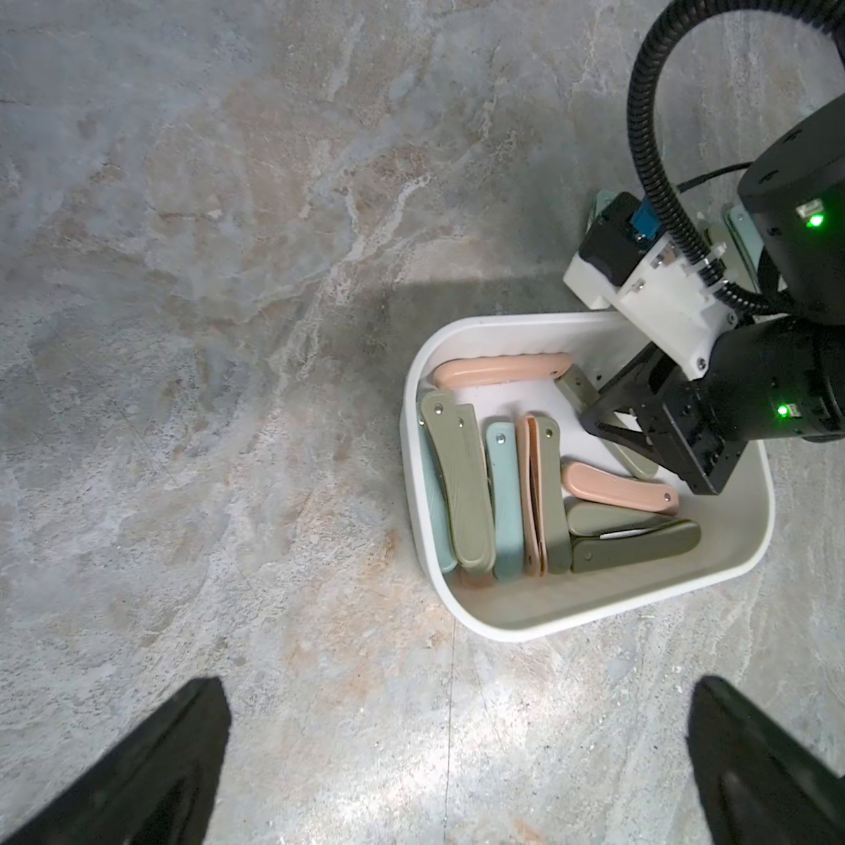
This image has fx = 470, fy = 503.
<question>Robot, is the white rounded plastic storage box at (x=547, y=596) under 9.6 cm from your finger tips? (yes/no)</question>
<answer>no</answer>
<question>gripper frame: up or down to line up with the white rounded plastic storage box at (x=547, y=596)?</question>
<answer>down</answer>
